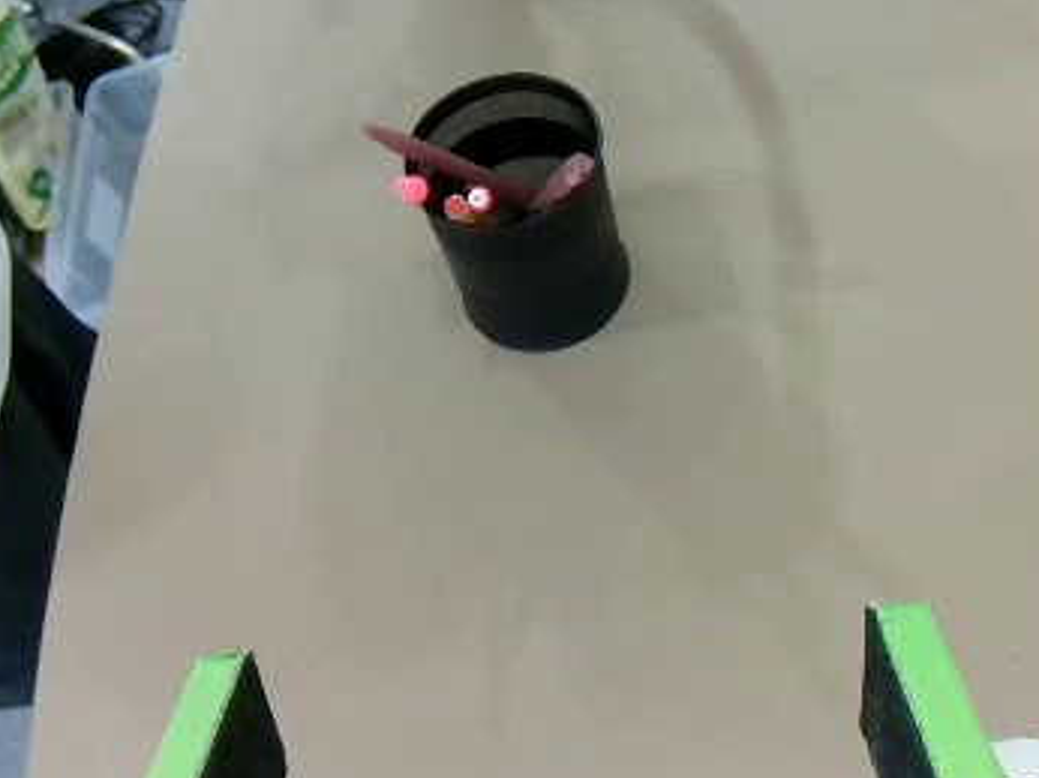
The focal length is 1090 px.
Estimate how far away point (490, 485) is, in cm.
47.9
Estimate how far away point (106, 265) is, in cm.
170.1
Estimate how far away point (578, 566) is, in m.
0.454
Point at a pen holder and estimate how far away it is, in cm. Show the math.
Location: (542, 274)
Edge pixels: (494, 76), (552, 349)
Apparent span = sqrt((552 - 494)^2 + (349 - 76)^2) = 279 px
Real span: about 12.6 cm
Depth = focal length * real span / apparent span = 1090 * 12.6 / 279 = 49.2 cm
